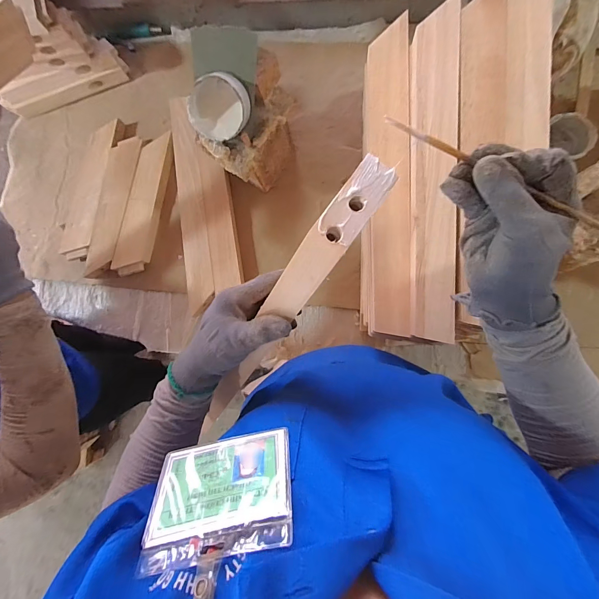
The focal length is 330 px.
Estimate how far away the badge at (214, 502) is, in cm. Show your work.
Edges: (137, 576), (287, 430)
True size ≈ 14.7 cm
Size in the image = √((287 − 137)² + (576 − 430)²) = 209 px
Depth = focal length × true size / size in the image = 330 × 14.7 / 209 = 23.2 cm
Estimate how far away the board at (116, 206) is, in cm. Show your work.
Edges: (129, 138), (94, 277)
True size ≈ 29.5 cm
Size in the image = √((129 − 94)² + (277 − 138)²) = 143 px
Depth = focal length × true size / size in the image = 330 × 29.5 / 143 = 68.1 cm
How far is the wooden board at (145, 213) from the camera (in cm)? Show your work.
Edges: (165, 132), (127, 275)
True size ≈ 30.2 cm
Size in the image = √((165 − 127)² + (275 − 132)²) = 148 px
Depth = focal length × true size / size in the image = 330 × 30.2 / 148 = 67.3 cm
